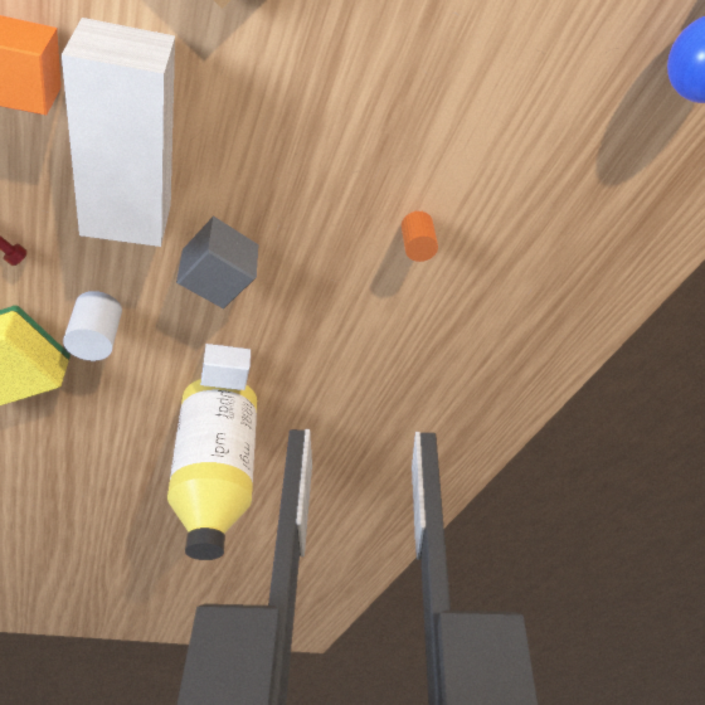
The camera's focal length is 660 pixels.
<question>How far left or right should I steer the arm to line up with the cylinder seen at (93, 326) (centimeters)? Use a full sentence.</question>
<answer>The horizontal offset in the image from the tool tip to the cylinder seen at (93, 326) is 19.8 cm left.</answer>
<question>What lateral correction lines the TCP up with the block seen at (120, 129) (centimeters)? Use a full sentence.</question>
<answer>The side offset from the fingertips to the block seen at (120, 129) works out to 13.5 cm left.</answer>
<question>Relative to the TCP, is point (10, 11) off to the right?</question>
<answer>no</answer>
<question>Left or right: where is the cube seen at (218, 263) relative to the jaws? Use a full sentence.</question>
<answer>To reach the cube seen at (218, 263), the hand has to go left.</answer>
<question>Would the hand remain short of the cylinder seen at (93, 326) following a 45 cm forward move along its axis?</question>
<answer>no</answer>
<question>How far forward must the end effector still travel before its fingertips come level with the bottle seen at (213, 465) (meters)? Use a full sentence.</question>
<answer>Moving straight along its axis, the tool tip reaches the level of the bottle seen at (213, 465) after 0.220 m.</answer>
